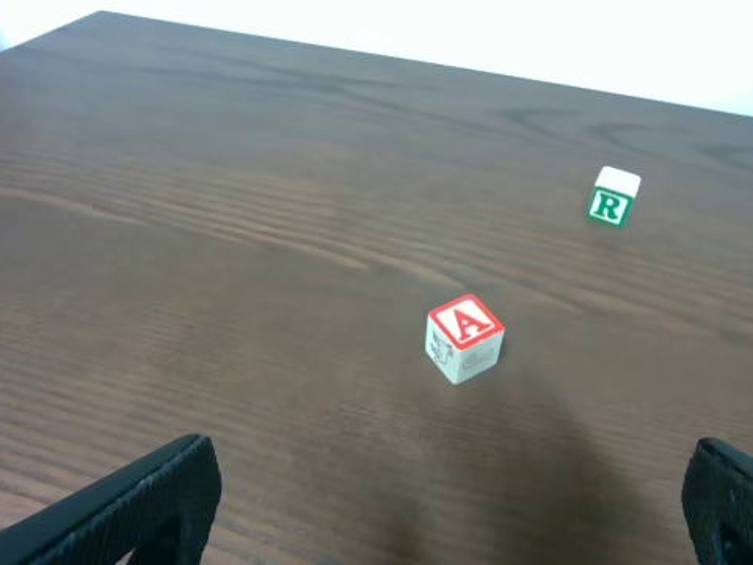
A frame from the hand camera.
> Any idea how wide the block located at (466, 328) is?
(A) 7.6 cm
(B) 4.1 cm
B
